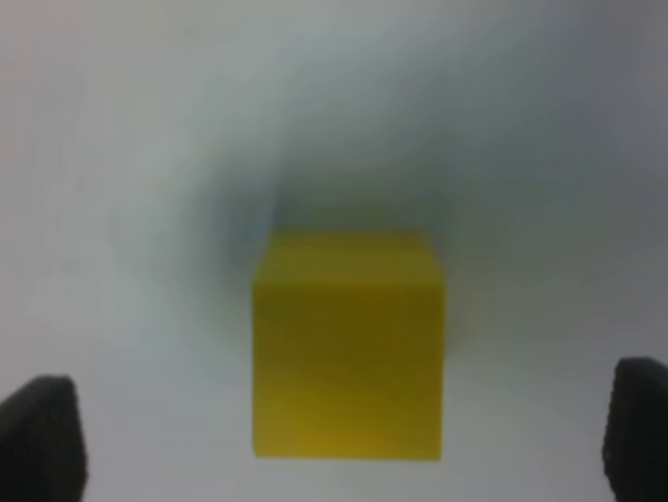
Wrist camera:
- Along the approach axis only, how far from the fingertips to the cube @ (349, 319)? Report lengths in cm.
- Approx. 2.8 centimetres.
